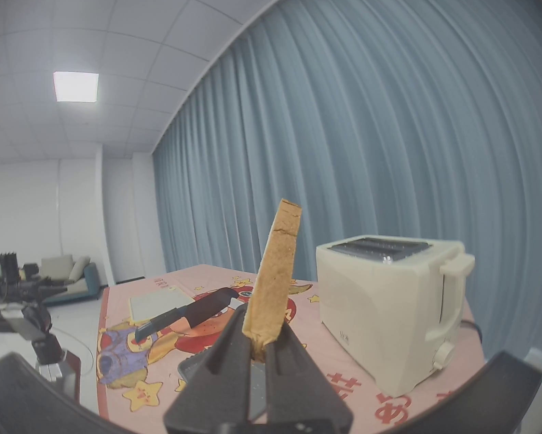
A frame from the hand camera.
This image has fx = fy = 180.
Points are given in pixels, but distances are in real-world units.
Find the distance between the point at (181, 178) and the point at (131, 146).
74.6 in
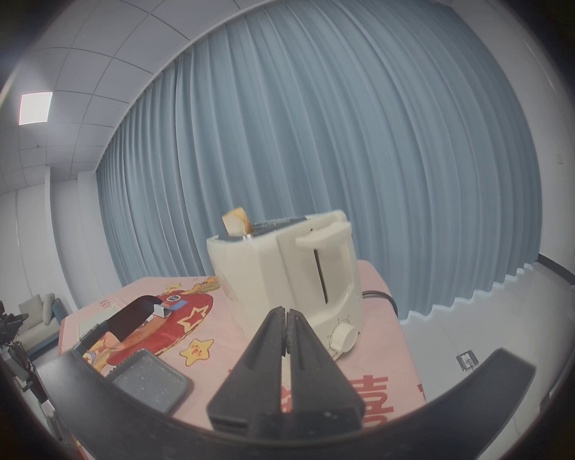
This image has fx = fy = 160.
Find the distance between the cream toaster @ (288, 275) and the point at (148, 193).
72.0 in
